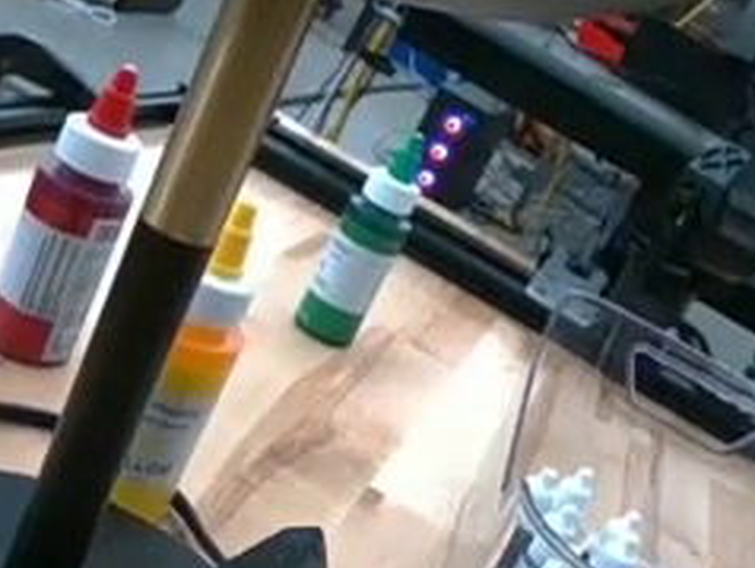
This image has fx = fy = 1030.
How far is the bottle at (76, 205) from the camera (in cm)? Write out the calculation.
Physical span ~ 12.5 cm
Opposite edges: (22, 363), (124, 69)
Span in pixels = sqrt((124 - 22)**2 + (363 - 69)**2) = 311 px
Distance = focal length * physical span / span in pixels = 1030 * 12.5 / 311 = 41.4 cm
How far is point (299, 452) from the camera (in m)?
0.46
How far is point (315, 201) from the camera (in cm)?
80.7
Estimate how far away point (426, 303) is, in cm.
70.1
